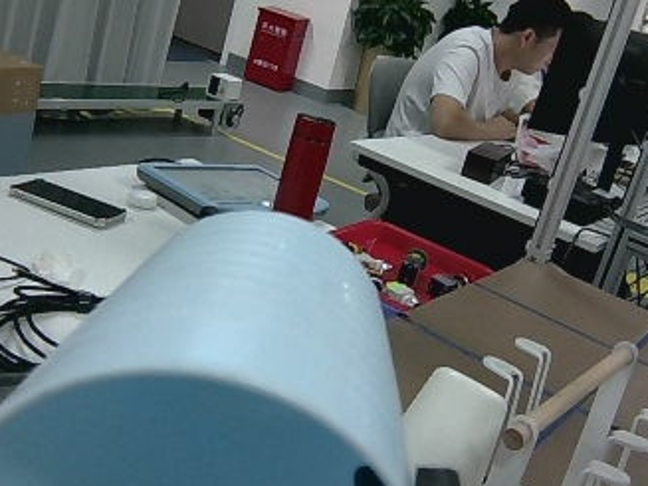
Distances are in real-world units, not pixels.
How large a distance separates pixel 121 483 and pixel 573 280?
1.389 meters

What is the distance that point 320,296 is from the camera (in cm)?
18.6

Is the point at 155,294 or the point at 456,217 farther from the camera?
the point at 456,217

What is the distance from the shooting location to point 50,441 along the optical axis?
0.161 meters

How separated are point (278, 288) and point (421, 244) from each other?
1.431 m

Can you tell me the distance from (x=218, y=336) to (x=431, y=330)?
1007mm

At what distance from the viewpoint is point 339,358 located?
0.166m

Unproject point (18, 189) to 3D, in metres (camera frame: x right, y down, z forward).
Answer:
(-0.463, -0.082, 1.406)

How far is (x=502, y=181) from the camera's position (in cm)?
228.9

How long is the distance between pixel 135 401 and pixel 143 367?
0.025 m

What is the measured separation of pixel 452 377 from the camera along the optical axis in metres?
0.657

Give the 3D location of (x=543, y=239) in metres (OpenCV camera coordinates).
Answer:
(0.358, -0.007, 1.488)

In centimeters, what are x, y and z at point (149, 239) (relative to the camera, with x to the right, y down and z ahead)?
(-25.8, -0.6, 137.3)

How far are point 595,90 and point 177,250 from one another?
1.301 m

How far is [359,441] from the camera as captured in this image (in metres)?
0.147

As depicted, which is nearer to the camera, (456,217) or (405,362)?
(405,362)

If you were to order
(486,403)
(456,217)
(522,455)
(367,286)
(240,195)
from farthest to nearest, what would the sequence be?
1. (456,217)
2. (240,195)
3. (486,403)
4. (522,455)
5. (367,286)

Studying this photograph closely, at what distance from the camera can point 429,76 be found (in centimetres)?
287.9

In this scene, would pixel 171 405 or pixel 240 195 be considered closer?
pixel 171 405

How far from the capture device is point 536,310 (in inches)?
51.68

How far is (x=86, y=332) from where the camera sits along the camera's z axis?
171 mm

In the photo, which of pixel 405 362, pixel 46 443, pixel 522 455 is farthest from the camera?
pixel 405 362

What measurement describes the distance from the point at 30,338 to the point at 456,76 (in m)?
2.011
